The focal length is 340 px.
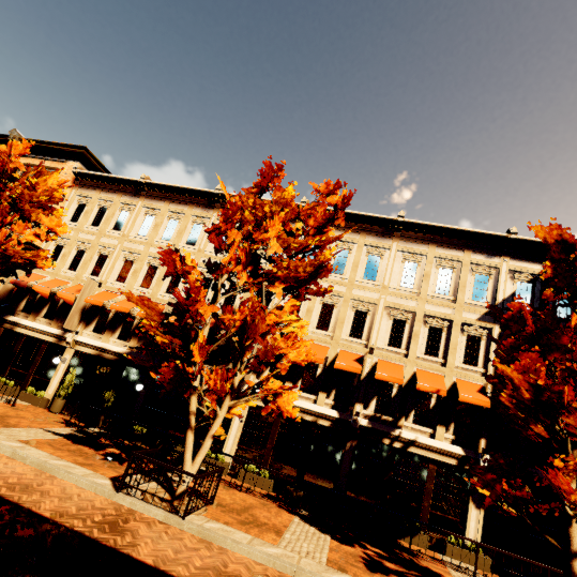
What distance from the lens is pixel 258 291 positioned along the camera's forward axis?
12437mm

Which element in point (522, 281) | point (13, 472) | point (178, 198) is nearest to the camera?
point (13, 472)

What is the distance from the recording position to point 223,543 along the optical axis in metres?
7.78

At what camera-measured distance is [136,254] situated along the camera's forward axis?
65.0ft

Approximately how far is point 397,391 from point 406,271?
5.76 metres

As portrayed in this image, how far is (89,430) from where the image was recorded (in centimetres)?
1462

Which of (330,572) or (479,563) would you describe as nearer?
(330,572)

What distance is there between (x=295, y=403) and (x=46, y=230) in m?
12.7

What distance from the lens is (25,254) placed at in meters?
14.0

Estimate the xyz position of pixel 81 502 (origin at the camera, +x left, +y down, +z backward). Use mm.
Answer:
(4888, 5080, -7933)

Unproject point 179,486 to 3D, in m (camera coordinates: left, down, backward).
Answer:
(3.06, 5.57, -9.39)

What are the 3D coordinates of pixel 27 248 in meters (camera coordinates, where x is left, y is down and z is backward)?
(15.26, -2.28, -20.37)

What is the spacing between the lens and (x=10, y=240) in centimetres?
1286

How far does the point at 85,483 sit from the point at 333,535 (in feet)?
24.4

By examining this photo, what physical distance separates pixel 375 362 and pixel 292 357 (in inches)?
247

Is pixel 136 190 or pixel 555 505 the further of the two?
pixel 136 190

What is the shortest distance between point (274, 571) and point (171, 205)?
1854 centimetres

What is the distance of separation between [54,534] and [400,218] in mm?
16582

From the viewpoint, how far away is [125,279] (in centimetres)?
1928

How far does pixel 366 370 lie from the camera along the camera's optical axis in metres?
15.0

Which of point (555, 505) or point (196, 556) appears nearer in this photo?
point (196, 556)

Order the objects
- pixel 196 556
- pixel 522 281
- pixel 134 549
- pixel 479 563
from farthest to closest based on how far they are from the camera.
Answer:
pixel 522 281 → pixel 479 563 → pixel 196 556 → pixel 134 549

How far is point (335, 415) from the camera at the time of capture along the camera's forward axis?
14.3m
